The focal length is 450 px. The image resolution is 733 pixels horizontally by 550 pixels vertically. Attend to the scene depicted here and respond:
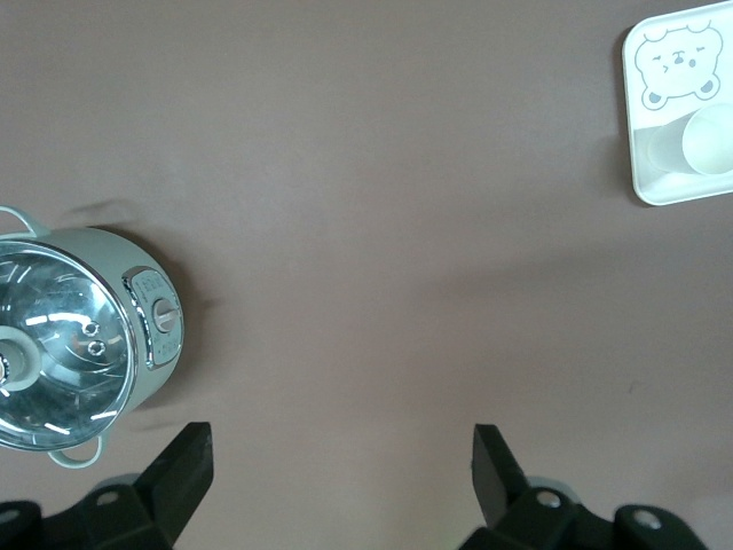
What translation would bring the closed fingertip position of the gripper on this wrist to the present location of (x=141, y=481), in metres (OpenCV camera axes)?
(-0.051, -0.009, -0.047)

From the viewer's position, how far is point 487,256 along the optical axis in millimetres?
583

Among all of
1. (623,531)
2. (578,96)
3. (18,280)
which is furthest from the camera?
(578,96)

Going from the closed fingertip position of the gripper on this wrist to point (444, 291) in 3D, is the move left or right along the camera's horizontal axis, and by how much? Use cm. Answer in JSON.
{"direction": "right", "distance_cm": 11.0}

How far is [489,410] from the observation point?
24.45 inches

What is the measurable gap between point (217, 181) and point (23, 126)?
10.15 inches

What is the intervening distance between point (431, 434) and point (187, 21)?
628 mm

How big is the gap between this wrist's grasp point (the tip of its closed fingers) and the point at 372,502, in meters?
0.55

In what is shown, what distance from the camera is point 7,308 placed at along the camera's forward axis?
19.16 inches

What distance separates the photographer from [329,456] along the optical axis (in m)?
0.64

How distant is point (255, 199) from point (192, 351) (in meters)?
0.23

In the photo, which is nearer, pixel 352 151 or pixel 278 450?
pixel 352 151

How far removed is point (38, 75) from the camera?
0.56 metres

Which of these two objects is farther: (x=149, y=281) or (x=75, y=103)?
(x=75, y=103)

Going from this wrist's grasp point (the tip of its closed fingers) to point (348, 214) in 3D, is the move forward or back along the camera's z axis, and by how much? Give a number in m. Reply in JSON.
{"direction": "forward", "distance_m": 0.413}

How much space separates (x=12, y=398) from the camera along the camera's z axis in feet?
1.64

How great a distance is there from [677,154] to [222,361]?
0.64 meters

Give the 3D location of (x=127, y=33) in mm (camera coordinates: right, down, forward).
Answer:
(-300, -305, 544)

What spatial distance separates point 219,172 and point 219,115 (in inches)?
2.79

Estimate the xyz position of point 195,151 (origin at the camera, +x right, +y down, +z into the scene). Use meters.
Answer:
(-0.225, -0.165, 0.568)

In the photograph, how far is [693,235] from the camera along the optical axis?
0.57m

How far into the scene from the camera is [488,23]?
1.749 feet

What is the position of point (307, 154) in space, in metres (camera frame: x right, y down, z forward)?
(-0.080, -0.160, 0.565)

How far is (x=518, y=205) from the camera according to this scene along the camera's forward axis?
570 millimetres

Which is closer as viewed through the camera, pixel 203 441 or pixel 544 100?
pixel 203 441

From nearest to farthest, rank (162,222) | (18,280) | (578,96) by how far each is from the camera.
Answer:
(18,280), (578,96), (162,222)

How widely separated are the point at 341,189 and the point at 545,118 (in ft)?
0.89
